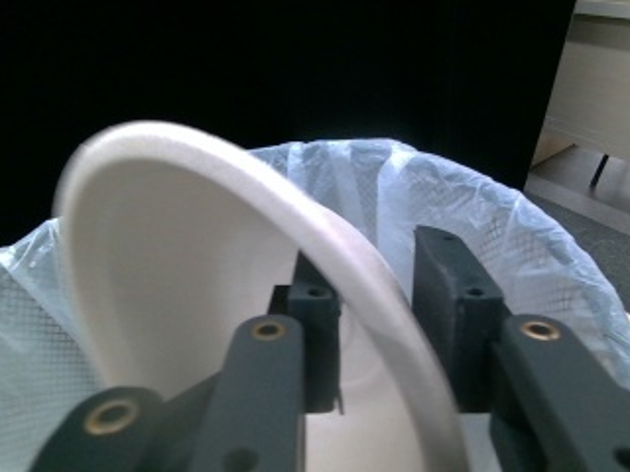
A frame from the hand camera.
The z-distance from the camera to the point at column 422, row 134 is 144.4 cm.
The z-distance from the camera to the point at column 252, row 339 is 7.0 cm.
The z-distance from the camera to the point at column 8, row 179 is 76.3 cm.
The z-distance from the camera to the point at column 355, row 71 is 115.3 cm.
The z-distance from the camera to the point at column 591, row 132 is 155.4 cm.
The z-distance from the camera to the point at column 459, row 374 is 7.8 cm.
